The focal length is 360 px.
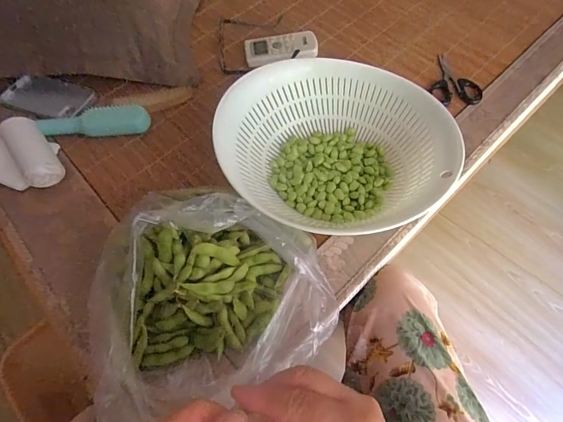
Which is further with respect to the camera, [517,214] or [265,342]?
[517,214]

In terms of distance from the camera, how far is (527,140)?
3.372 feet

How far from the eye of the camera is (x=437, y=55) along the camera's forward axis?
0.582 m

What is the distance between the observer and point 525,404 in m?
0.732

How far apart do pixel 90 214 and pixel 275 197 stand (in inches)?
10.46

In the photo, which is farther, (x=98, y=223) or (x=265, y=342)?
(x=98, y=223)

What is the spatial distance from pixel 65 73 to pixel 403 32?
1.924 ft

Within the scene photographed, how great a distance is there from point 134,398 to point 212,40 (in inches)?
22.74

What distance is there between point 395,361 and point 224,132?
0.335 meters

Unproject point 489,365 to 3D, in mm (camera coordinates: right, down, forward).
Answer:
(480, 356, 775)

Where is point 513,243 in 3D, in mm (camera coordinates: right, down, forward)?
(633, 87, 912)

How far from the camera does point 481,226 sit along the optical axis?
0.929 m

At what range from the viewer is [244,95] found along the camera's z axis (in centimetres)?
46.6

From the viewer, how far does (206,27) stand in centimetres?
68.4

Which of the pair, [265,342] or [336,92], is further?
[336,92]

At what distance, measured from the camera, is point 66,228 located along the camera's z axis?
51.0 cm

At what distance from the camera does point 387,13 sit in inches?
25.79

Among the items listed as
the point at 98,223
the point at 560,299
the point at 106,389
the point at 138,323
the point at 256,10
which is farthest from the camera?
the point at 560,299

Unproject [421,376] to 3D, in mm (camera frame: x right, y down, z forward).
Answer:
(153, 180, 375)

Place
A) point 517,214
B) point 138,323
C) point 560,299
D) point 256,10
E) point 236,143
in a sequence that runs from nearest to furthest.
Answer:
point 138,323
point 236,143
point 256,10
point 560,299
point 517,214

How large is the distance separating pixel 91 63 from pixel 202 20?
8.43 inches

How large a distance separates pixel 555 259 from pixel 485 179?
10.73 inches

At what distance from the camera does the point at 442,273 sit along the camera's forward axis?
88.3cm
